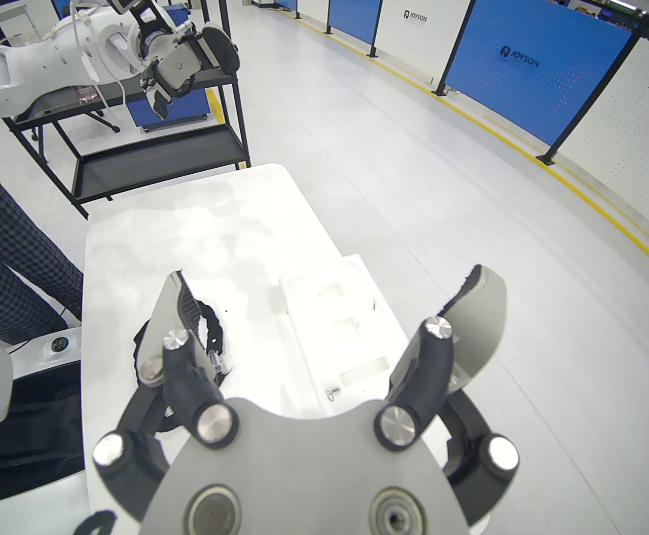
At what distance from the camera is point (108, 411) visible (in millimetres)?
411

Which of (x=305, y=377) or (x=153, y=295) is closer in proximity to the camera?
(x=305, y=377)

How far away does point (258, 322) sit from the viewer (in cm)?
51.5

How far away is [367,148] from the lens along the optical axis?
6.474ft

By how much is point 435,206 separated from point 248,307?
1.53m

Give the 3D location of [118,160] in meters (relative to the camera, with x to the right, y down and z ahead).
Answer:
(-0.933, -0.490, 1.127)

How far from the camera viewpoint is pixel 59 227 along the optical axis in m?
1.43

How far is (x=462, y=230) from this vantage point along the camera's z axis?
59.20 inches

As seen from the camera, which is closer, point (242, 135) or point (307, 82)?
point (242, 135)

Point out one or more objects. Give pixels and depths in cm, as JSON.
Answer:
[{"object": "lock", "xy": [212, 324], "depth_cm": 49.1}]

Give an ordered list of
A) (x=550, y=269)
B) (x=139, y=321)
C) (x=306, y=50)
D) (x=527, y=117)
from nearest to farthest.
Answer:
(x=139, y=321) < (x=550, y=269) < (x=527, y=117) < (x=306, y=50)

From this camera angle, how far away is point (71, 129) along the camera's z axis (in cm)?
198.0

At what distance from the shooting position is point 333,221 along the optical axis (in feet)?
4.89

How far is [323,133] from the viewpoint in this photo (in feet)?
6.78

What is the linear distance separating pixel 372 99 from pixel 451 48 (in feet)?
3.40

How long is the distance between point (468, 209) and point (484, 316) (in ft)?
6.19

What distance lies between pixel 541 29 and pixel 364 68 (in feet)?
6.37

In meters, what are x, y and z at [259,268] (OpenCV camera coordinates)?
(-0.130, 0.015, 0.590)
